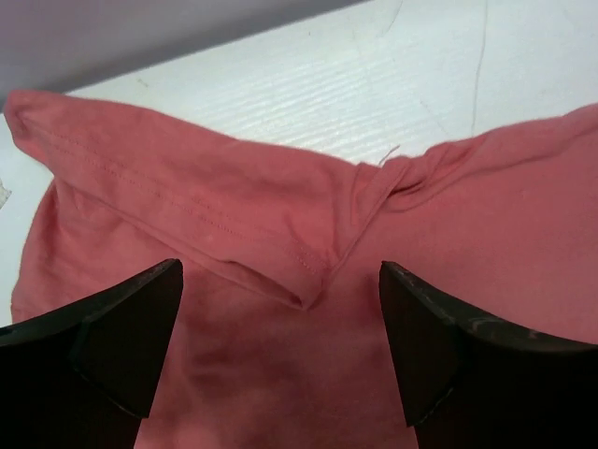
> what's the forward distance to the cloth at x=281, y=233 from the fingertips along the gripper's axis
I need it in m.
0.033
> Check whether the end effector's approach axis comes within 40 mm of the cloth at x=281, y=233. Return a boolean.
True
